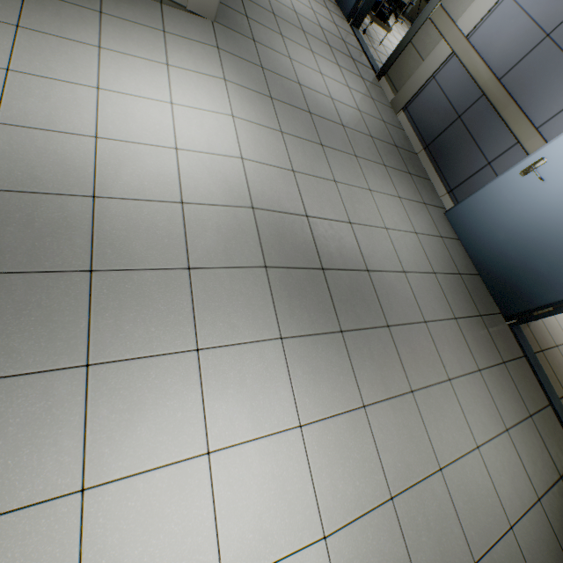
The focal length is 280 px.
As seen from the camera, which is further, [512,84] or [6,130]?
[512,84]

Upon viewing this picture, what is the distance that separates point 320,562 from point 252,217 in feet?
6.53

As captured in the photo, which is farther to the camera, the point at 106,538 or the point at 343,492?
the point at 343,492

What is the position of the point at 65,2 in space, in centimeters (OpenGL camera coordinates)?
(-178, 231, -233)

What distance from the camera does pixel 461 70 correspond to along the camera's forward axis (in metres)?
3.70

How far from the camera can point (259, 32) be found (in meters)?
3.45

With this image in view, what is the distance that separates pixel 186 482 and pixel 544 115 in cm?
451

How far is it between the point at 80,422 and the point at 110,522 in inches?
16.2

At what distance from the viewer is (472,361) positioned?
8.56ft

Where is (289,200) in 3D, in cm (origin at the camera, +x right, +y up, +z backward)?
(7, 68, -236)

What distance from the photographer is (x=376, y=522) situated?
1.54 metres

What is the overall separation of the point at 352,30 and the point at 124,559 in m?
7.55

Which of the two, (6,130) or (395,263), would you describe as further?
(395,263)

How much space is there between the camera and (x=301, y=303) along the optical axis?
1942 mm

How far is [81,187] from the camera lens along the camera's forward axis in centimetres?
169

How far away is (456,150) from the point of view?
3736 millimetres

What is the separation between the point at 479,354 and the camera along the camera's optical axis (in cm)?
271

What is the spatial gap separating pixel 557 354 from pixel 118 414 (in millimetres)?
4764

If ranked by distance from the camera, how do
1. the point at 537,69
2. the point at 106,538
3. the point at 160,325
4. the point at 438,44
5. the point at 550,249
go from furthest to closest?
the point at 438,44 → the point at 537,69 → the point at 550,249 → the point at 160,325 → the point at 106,538

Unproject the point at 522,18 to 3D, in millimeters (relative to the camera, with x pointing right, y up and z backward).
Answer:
(2691, 2937, -3148)

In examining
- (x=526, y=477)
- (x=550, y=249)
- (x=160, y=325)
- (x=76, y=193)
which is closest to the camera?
(x=160, y=325)

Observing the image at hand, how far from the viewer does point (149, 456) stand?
4.17 ft

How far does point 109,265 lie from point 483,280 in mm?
3789
